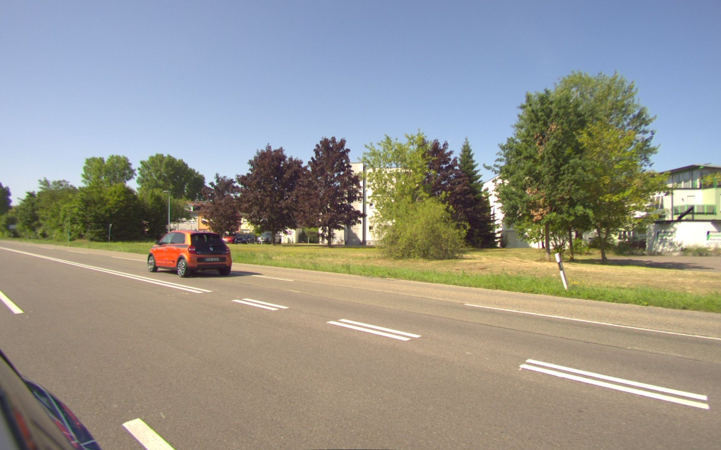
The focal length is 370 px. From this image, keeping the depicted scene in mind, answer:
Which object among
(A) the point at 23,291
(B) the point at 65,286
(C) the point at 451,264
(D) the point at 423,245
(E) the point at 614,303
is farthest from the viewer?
(D) the point at 423,245

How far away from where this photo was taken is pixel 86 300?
26.6 feet

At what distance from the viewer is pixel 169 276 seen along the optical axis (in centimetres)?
1248

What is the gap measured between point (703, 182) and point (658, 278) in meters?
43.8

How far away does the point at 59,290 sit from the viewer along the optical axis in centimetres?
969

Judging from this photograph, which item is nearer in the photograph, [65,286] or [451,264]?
[65,286]

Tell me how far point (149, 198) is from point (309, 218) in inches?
1807

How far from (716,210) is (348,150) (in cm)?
4151

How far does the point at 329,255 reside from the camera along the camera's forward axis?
25559mm

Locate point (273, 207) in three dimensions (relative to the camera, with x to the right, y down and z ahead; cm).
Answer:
(-827, -156, 3820)

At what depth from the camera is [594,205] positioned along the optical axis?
57.2 feet

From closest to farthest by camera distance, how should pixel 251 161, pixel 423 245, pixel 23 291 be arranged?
pixel 23 291 < pixel 423 245 < pixel 251 161

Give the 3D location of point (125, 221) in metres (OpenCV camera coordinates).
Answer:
(-38.02, -0.40, 62.04)

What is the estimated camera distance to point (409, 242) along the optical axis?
65.7 ft

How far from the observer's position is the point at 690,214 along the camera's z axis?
41.5 metres

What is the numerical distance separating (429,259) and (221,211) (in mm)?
35135

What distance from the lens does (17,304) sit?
7.82 meters

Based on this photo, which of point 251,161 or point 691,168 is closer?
point 251,161

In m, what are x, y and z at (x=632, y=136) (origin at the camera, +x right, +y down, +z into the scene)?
(14.52, -4.45, 19.61)

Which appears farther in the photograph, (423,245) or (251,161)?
(251,161)

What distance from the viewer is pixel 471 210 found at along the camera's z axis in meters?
36.1

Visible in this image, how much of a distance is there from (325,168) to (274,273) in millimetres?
21514

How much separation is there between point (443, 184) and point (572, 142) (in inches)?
868
